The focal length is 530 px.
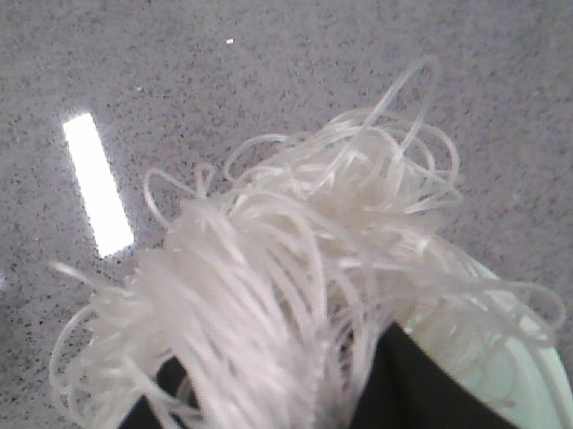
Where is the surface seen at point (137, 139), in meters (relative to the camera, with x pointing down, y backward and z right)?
(-0.056, -0.393, -0.111)

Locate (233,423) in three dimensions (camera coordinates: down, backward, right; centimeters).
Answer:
(3.0, -7.8, -0.8)

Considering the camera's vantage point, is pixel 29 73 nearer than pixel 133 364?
No

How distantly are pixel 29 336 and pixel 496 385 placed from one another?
254mm

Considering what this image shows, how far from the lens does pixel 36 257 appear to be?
0.344 meters

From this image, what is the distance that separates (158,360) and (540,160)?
0.299 m

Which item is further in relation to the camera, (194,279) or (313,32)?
(313,32)

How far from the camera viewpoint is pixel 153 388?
0.081 meters

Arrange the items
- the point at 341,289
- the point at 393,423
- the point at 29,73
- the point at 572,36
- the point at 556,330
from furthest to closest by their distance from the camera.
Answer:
the point at 29,73 > the point at 572,36 > the point at 556,330 > the point at 341,289 > the point at 393,423

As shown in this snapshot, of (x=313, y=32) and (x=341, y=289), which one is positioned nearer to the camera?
(x=341, y=289)

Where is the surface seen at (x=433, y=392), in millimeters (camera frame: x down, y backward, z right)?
(25, -77, 21)

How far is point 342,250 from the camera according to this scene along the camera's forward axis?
0.116 m

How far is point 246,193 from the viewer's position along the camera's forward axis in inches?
4.85

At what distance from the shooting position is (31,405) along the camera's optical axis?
11.33 inches

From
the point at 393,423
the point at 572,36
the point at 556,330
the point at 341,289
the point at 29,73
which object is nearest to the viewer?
the point at 393,423

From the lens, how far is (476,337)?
0.685 ft

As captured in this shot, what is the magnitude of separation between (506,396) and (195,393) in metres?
0.196

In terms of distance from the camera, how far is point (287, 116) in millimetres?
383

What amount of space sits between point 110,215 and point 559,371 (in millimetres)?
273

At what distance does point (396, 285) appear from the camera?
11.9 cm

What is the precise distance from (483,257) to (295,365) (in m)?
0.238

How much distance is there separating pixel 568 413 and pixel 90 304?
253 mm

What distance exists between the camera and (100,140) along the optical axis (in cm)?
39.8
